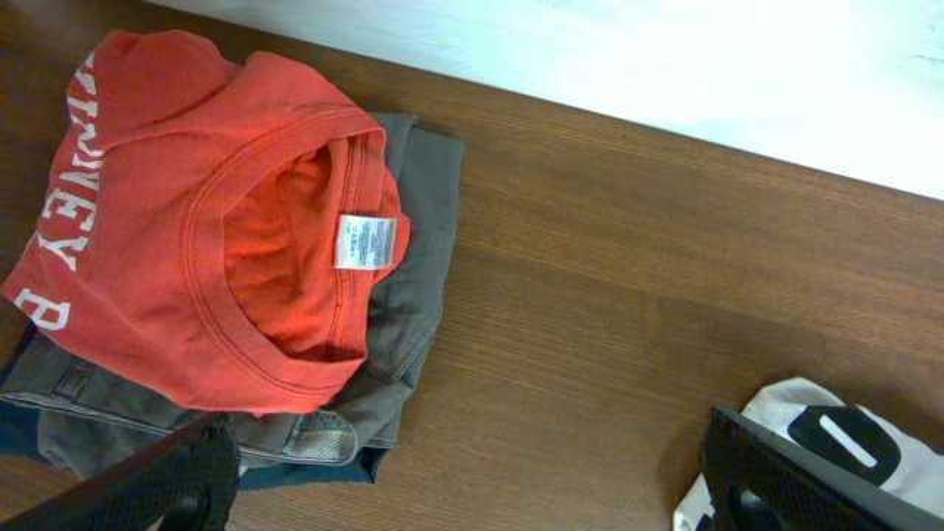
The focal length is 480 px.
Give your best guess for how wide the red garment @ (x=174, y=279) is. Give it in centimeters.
21.8
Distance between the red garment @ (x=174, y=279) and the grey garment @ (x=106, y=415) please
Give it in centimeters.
9.9
